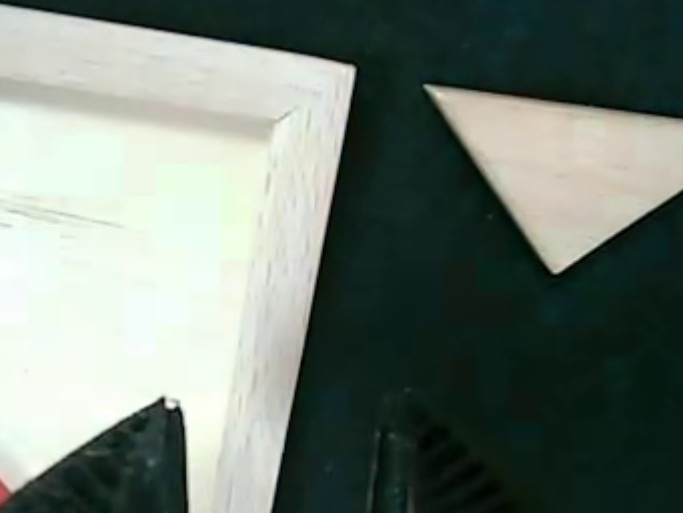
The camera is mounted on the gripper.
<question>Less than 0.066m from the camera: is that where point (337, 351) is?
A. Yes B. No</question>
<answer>B</answer>
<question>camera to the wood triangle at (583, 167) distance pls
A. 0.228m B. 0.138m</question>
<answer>B</answer>
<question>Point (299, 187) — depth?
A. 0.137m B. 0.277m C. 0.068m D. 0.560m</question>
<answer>A</answer>
